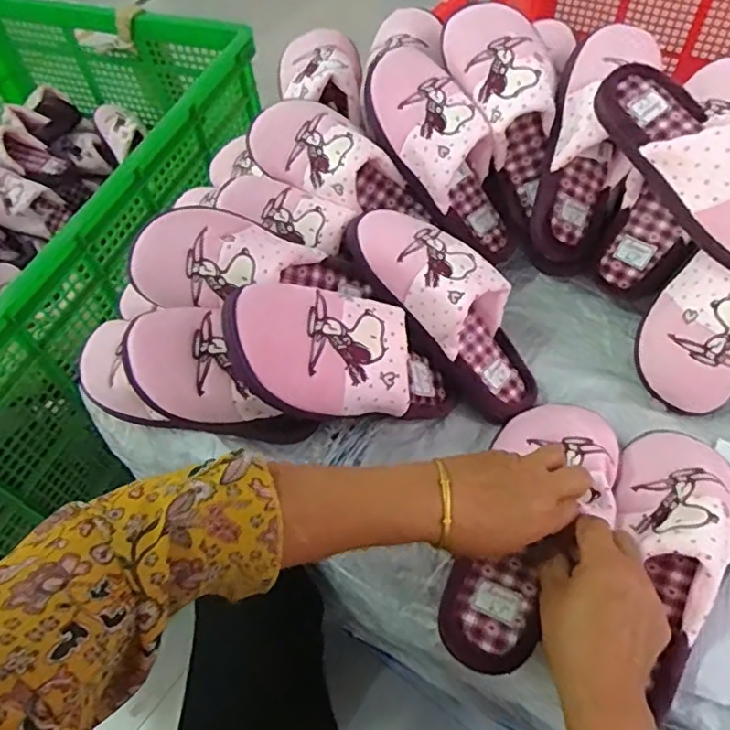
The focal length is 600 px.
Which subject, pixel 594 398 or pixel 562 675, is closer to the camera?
pixel 562 675

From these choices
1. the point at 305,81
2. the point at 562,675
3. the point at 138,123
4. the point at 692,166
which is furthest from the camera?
the point at 138,123

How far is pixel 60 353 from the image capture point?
2.606ft

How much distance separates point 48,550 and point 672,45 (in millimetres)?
1464

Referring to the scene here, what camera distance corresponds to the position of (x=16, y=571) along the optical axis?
12.10 inches

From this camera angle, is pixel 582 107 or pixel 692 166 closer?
pixel 692 166

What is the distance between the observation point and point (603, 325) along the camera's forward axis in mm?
640

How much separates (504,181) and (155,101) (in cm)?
84.1

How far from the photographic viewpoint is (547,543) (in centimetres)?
46.7

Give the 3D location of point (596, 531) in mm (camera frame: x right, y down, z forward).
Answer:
(167, 120, 430)

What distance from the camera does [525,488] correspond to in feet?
1.41

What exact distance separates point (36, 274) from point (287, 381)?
17.24 inches

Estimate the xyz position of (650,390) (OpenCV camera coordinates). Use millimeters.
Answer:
(277, 24, 579)

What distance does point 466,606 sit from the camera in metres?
0.46

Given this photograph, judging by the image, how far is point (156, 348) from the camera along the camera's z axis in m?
0.49

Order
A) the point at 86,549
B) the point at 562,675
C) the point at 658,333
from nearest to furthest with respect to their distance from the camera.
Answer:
1. the point at 86,549
2. the point at 562,675
3. the point at 658,333

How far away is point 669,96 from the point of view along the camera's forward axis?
539 mm

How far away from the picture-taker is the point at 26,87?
4.411 ft

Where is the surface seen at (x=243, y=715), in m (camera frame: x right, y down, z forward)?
(-0.121, 0.349, 0.594)

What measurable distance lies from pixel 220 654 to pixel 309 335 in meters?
0.36

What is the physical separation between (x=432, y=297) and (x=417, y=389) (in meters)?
0.09

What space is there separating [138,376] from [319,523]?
0.20 m
